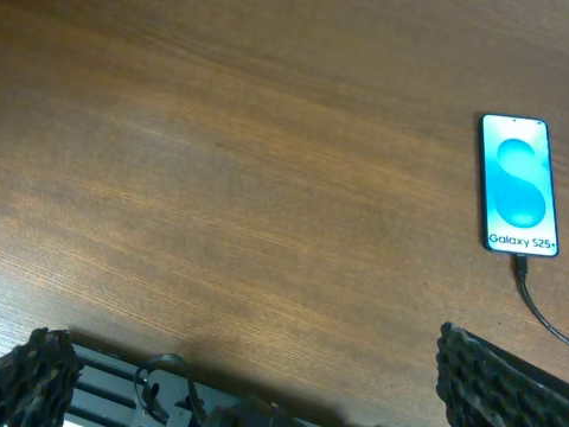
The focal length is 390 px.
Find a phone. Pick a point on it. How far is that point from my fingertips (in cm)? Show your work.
Where the fingertips would meet: at (256, 350), depth ≈ 9.5 cm
Phone: at (518, 215), depth ≈ 40.4 cm
Forward = object depth − fingertip depth = 40.4 − 9.5 = 30.9 cm
Right of the fingertips ≈ 27.4 cm
Down from the fingertips ≈ -3.3 cm
Distance = √(forward² + right² + down²) = √(30.9² + 27.4² + (-3.3)²) = 41.4 cm
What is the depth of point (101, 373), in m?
0.35
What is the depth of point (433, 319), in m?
0.38
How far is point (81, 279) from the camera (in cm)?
37.5
